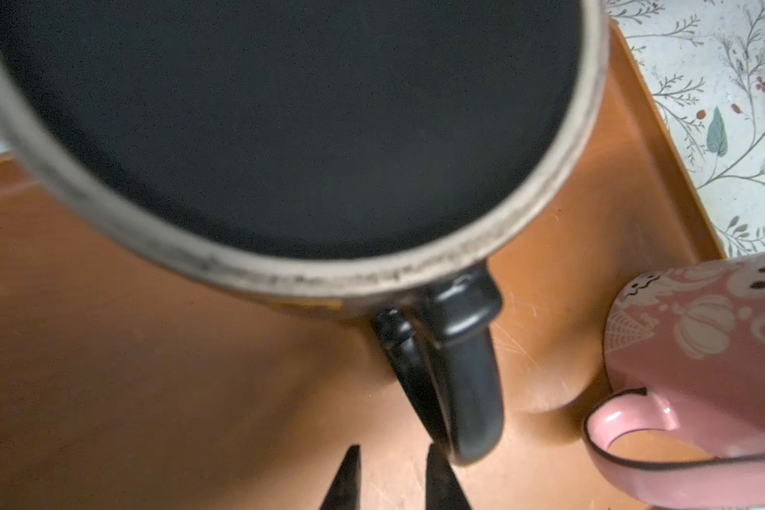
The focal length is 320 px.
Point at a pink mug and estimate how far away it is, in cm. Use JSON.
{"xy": [730, 338], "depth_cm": 12.0}
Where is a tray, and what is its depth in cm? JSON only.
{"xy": [151, 414], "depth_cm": 13.5}
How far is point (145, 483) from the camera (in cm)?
13.1
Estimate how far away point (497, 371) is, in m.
0.07
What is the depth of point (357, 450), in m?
0.09
